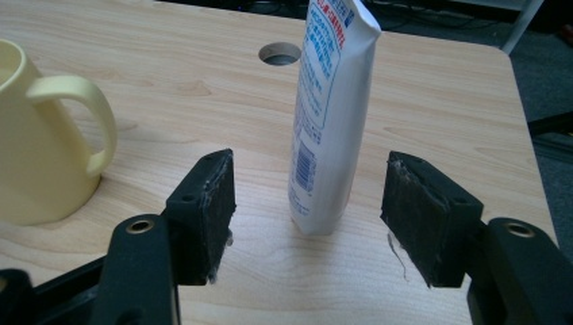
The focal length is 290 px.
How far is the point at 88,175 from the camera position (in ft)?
0.698

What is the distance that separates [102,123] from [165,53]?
197 mm

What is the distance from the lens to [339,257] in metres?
0.191

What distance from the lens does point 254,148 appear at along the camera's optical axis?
0.822 feet

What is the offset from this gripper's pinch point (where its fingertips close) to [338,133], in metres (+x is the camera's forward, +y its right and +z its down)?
(0.009, 0.013, -0.021)

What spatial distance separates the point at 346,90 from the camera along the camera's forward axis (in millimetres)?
108

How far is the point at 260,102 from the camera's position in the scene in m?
0.288

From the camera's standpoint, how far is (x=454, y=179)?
22.7 centimetres

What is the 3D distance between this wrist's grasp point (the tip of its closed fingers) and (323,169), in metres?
0.028

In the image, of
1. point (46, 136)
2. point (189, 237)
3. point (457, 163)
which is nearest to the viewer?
point (189, 237)

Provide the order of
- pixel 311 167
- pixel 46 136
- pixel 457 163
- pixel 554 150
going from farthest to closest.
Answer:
1. pixel 554 150
2. pixel 457 163
3. pixel 46 136
4. pixel 311 167

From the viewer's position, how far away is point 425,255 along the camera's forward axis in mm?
82

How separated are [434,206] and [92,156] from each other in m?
0.231

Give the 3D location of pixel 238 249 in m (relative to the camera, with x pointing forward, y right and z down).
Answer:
(0.195, -0.031, 0.057)

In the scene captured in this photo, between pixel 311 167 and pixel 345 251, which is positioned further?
pixel 345 251

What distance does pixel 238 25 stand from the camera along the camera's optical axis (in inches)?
15.19

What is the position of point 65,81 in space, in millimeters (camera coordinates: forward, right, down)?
(165, -125, -46)

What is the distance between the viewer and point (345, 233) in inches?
7.91

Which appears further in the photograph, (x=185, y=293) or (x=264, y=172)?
(x=264, y=172)

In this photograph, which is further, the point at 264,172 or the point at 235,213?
the point at 264,172

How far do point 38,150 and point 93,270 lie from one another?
0.493ft

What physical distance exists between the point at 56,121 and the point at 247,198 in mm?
131

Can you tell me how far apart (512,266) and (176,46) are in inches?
15.08

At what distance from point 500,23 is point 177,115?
6.728 ft

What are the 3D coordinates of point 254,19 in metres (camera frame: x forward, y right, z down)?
(0.394, -0.041, -0.193)

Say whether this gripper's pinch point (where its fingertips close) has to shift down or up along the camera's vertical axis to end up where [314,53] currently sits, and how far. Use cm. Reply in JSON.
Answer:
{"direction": "up", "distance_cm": 5.0}

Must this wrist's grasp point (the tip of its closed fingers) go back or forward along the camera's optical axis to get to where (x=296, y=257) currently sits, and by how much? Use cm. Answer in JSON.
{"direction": "forward", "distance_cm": 7.9}
